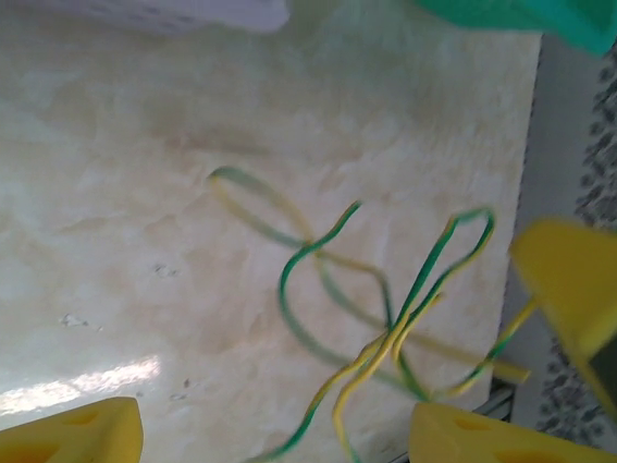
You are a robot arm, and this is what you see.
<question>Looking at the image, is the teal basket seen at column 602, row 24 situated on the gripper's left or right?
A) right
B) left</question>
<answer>A</answer>
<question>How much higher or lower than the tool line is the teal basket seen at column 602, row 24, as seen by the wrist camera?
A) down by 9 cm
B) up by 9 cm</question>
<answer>B</answer>
